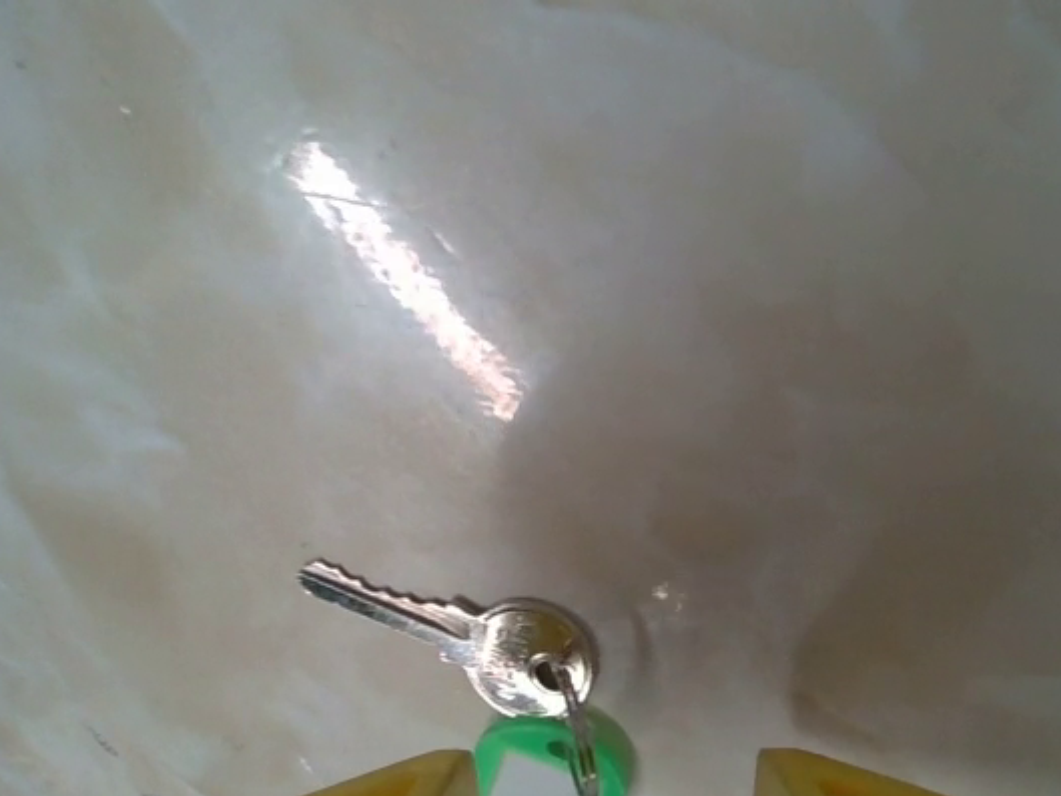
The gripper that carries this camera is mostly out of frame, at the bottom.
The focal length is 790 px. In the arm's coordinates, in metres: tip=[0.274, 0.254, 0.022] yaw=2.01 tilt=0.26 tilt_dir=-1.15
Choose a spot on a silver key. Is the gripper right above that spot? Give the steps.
Silver key: pixel (496, 646)
Where the gripper would land: (643, 709)
Offset right in the image ≈ -0.021 m
Offset up in the image ≈ 0.008 m
Image right, in the arm's axes = (cos(yaw), sin(yaw)) = (cos(2.01), sin(2.01)) = (-0.425, 0.905)
Image up, in the arm's axes = (-sin(yaw), cos(yaw)) = (-0.905, -0.425)
Move = offset right × image right + offset up × image up = -0.021 × (-0.425, 0.905) + 0.008 × (-0.905, -0.425) = (0.002, -0.022) m
New position = tip + move = (0.274, 0.254) + (0.002, -0.022) = (0.276, 0.232) m
Length of the move = √(0.002² + (-0.022)²) = 0.022 m
Lined up (within 0.02 m)? 0.022 ≥ 0.02, so no
